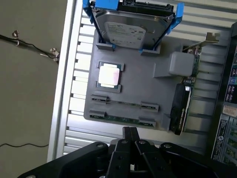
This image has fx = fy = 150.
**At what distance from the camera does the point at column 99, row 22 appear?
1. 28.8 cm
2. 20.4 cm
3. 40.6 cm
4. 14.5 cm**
2

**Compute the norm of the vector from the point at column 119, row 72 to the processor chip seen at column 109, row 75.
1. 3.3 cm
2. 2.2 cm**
2

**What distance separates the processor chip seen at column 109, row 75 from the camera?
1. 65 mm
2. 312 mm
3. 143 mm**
2

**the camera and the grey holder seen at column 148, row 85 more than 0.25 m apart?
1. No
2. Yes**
2

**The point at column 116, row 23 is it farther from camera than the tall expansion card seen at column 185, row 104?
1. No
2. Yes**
1

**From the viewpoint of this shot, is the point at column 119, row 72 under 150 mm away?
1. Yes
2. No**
2

